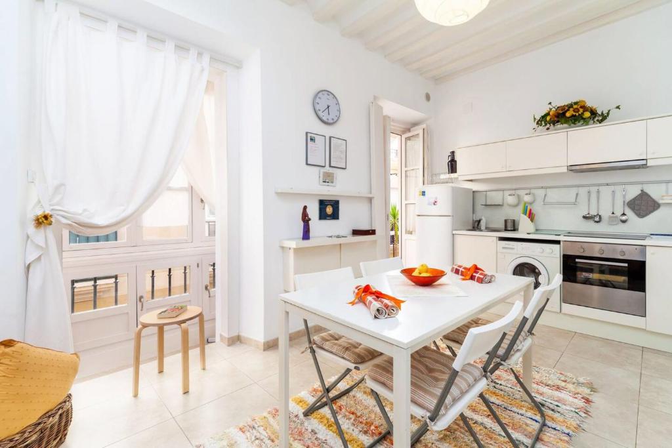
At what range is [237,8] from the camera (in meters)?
2.58

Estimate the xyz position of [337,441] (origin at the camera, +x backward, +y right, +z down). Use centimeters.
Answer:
(-161, 1, 115)

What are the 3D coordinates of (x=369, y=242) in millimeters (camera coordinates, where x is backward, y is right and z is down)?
(-3504, 389, 212)

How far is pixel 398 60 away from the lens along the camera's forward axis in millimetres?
4020

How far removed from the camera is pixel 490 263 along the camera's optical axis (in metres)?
3.54

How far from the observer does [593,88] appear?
134 inches

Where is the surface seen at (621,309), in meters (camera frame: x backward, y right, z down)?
(-2.77, 2.60, 0.78)

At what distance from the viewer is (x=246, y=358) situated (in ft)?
8.53

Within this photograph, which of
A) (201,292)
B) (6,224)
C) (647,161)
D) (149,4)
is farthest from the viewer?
(201,292)

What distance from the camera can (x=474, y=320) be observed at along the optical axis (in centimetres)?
204

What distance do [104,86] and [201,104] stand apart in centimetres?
69

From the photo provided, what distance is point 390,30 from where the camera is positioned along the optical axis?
10.8ft

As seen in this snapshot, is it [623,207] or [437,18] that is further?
[623,207]

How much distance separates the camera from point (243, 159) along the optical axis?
2.95 metres

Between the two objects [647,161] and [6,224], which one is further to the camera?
[647,161]

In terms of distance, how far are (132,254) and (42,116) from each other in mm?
1650

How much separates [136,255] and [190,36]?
2.22m

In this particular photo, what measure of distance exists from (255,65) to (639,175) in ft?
13.0

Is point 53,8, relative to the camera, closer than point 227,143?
Yes

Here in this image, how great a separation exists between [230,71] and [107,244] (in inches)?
84.1

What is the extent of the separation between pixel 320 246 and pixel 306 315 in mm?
1582

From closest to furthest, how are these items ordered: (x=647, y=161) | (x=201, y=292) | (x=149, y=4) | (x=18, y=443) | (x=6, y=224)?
(x=18, y=443) → (x=6, y=224) → (x=149, y=4) → (x=647, y=161) → (x=201, y=292)

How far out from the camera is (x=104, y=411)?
1.88 meters
